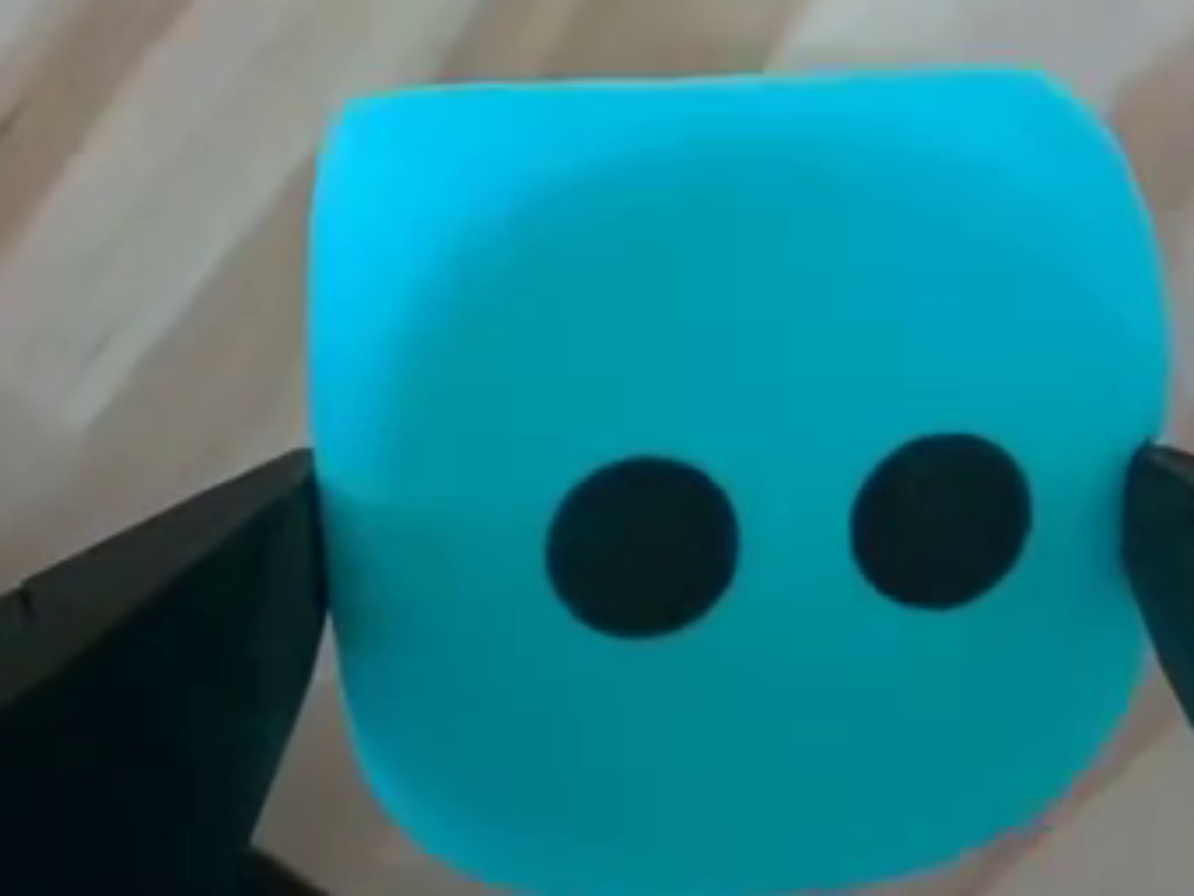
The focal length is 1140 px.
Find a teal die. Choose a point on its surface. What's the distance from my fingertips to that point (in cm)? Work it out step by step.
Where the fingertips would meet: pixel (738, 487), depth ≈ 11.0 cm
Teal die: pixel (726, 523), depth ≈ 9.8 cm
Forward = object depth − fingertip depth = 9.8 − 11.0 = -1.2 cm
Right of the fingertips ≈ -0.2 cm
Down from the fingertips ≈ 0.1 cm
Straight-line distance = √(forward² + right² + down²) = √((-1.2)² + (-0.2)² + 0.1²) = 1.2 cm
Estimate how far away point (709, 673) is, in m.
0.10
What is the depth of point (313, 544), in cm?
9.8
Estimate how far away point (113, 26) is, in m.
0.17
